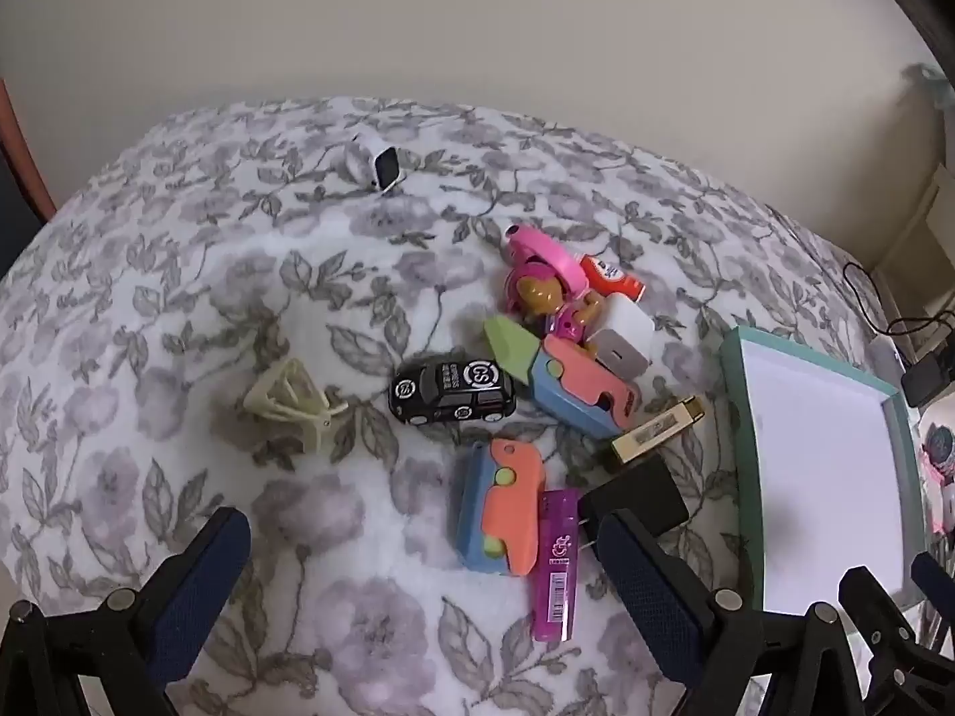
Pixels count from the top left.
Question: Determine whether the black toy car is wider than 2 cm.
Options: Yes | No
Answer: Yes

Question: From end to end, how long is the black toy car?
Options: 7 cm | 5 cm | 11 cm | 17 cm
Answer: 7 cm

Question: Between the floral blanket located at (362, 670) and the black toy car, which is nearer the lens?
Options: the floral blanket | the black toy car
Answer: the floral blanket

